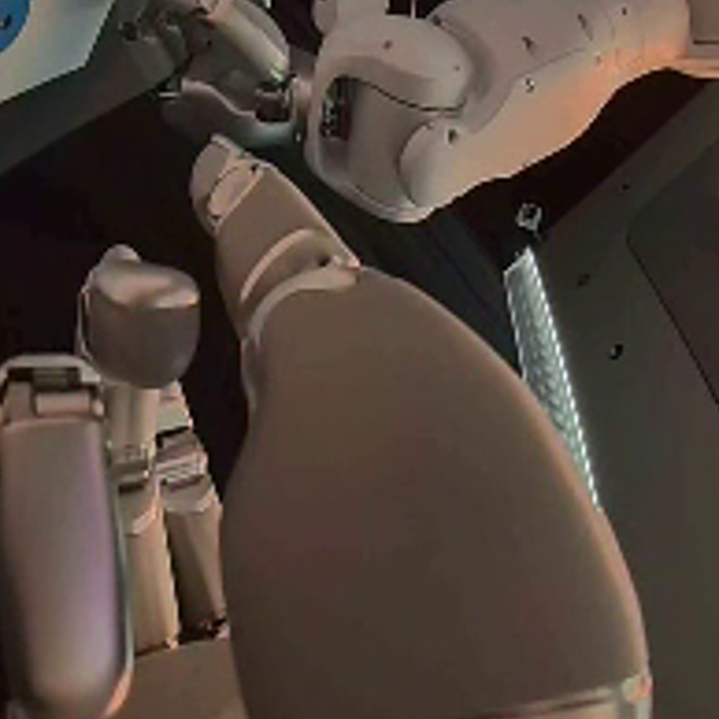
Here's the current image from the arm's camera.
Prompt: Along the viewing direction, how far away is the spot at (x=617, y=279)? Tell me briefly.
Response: From the lens, the spot at (x=617, y=279) is about 2.31 m away.

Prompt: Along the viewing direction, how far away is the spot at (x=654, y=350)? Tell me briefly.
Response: From the lens, the spot at (x=654, y=350) is about 1.92 m away.

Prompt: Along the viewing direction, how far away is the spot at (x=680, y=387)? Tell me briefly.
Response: From the lens, the spot at (x=680, y=387) is about 1.74 m away.

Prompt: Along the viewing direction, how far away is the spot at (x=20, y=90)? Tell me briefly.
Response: From the lens, the spot at (x=20, y=90) is about 0.27 m away.

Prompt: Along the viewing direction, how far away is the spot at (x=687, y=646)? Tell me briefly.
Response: From the lens, the spot at (x=687, y=646) is about 1.25 m away.

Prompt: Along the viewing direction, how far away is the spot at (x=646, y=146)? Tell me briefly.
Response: From the lens, the spot at (x=646, y=146) is about 2.66 m away.

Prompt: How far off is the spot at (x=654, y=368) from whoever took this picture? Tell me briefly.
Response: The range from the camera to the spot at (x=654, y=368) is 1.87 m.

